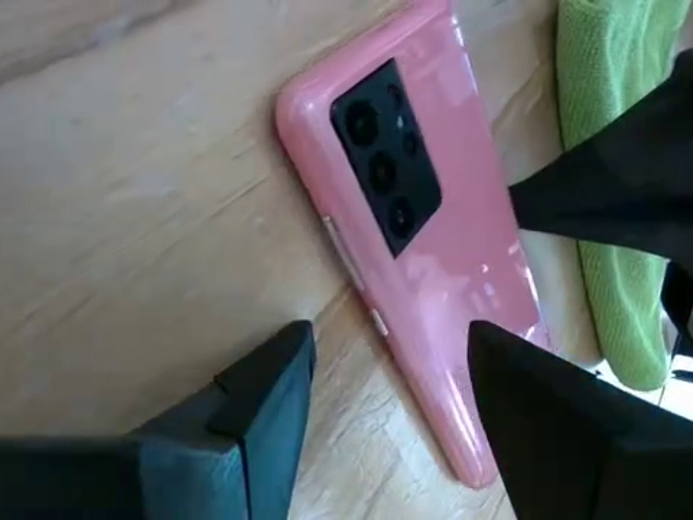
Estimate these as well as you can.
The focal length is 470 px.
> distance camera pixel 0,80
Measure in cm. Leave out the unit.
6.1
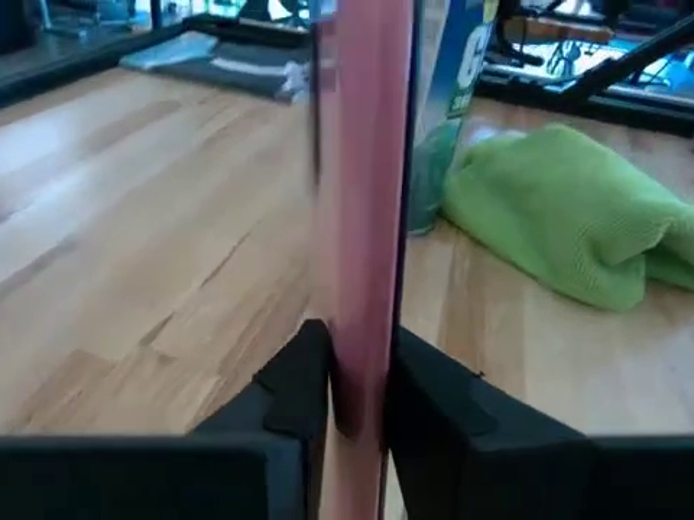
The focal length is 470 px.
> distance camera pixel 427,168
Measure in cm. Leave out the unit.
28.9
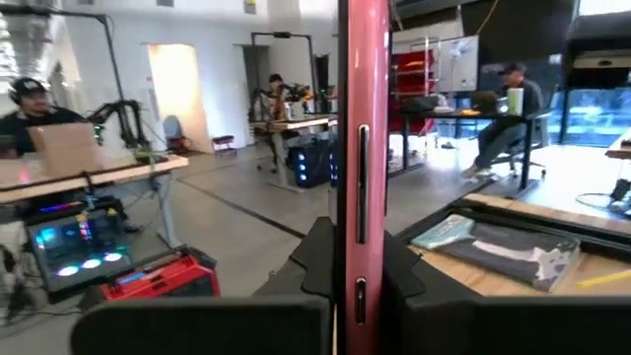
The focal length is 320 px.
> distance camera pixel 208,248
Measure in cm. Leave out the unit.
264.7
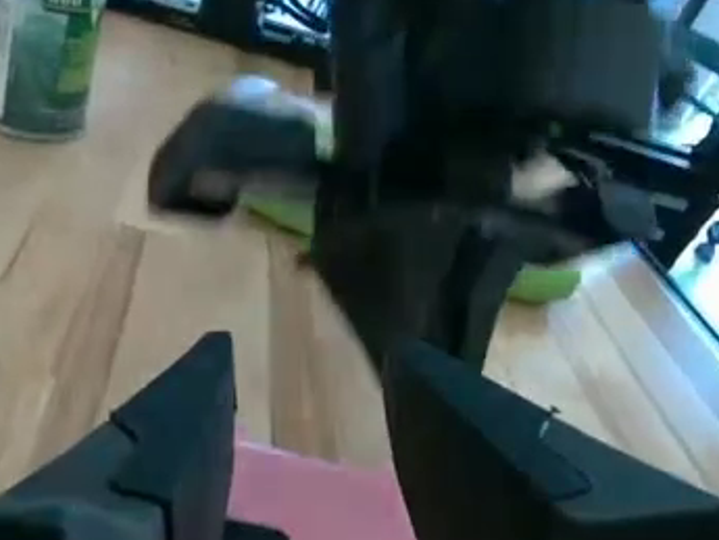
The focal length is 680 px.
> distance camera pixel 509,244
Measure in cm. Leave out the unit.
23.5
